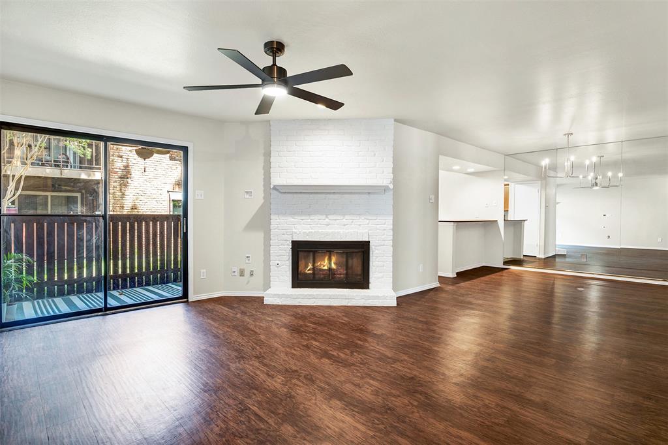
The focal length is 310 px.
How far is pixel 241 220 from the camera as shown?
15.4ft

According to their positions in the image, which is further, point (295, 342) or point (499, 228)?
point (499, 228)

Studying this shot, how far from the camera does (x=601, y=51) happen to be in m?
2.55

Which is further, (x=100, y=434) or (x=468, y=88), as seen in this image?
(x=468, y=88)

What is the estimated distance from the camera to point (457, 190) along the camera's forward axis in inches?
297

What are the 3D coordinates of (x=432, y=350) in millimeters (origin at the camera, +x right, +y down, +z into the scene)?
(891, 1163, 2822)

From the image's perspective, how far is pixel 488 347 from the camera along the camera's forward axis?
290cm

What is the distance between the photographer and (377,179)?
14.4 ft

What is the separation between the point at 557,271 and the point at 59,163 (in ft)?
28.0

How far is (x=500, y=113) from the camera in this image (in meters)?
4.14

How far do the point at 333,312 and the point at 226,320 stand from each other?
4.25ft

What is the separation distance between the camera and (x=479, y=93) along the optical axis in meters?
3.47

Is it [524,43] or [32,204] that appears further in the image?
[32,204]

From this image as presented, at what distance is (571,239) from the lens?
7.59 m

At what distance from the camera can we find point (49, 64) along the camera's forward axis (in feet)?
9.34

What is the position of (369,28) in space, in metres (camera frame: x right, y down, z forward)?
(0.26, -1.42, 2.27)

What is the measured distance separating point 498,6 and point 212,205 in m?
4.05

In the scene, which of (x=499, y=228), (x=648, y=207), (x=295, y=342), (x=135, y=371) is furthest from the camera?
(x=499, y=228)

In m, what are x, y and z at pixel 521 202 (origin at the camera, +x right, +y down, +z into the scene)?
(4.58, -0.49, 7.60)

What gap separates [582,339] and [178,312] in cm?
452

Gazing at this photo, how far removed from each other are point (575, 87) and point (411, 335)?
10.2ft

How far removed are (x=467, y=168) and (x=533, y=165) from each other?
1.90 metres

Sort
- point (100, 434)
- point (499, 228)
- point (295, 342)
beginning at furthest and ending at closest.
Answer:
point (499, 228) > point (295, 342) > point (100, 434)
